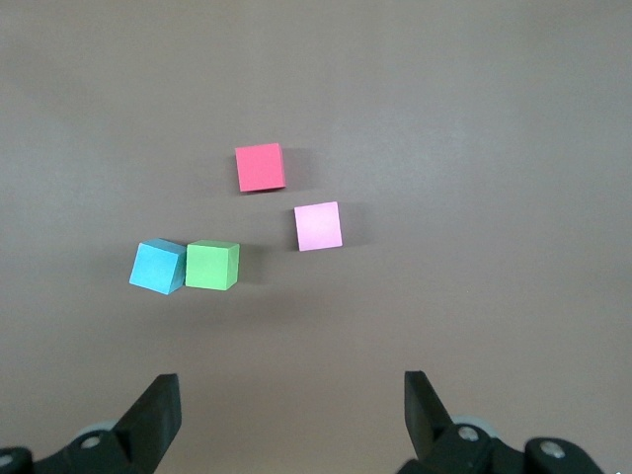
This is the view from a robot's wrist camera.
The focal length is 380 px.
If we moved the blue block at [159, 269] instead of the camera, which way sideways would it need to go to be horizontally centred in the photo?
Answer: Right.
Compared with the pink block at [260, 162], is the blue block at [159, 269] further right or left in the photo?
Answer: Left.
Which sideways direction should the gripper take to stay clear of the green block at [211, 259]?
Answer: Right.
Which vertical direction in the image is the pink block at [260, 162] from the blue block at [159, 269]? Answer up or down.
Answer: Up.
When the pink block at [260, 162] is moved to the green block at [211, 259], is the motion up or down in the image?
Answer: Down.
In the direction the gripper is pointing, would moving 0.6m take the fingertips beyond the blue block at [159, 269]?
Answer: Yes.
